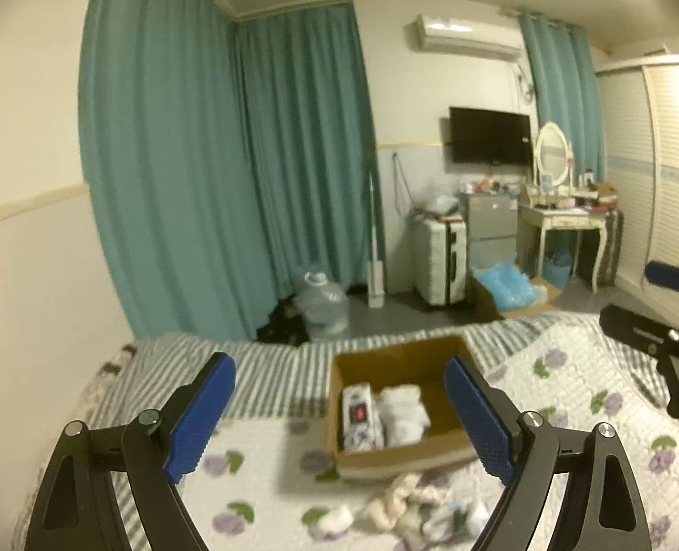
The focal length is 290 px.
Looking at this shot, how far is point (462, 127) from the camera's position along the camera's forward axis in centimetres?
179.9

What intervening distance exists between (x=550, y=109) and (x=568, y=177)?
589mm

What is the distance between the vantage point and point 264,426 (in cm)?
42.4

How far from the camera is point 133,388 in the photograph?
0.470 m

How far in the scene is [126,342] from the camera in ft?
2.192

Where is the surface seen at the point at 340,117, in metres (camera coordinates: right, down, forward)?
(0.010, -1.156, 1.944)

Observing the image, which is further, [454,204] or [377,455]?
[454,204]

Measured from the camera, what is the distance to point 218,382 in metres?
0.093

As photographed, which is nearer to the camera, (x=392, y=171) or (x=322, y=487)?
(x=322, y=487)

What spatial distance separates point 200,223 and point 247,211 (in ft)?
2.217

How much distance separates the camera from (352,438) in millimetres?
319

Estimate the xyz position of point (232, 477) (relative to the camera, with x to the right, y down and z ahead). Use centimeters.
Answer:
(-15.8, 29.9, 33.9)

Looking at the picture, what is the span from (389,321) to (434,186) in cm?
98.6

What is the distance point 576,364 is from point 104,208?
3.825 feet

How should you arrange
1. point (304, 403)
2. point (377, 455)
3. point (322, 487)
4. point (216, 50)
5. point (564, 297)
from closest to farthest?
point (377, 455) < point (322, 487) < point (304, 403) < point (216, 50) < point (564, 297)

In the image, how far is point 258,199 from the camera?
2.074m

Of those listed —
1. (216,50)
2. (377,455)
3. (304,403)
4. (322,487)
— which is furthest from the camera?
(216,50)

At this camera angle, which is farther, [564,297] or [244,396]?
[564,297]

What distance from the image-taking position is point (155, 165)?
0.920 meters

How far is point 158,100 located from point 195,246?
68.6 cm

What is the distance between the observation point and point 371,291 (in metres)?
2.179

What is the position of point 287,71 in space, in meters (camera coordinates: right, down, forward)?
(-0.383, -1.544, 1.811)

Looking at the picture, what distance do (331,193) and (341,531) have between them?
6.777 ft
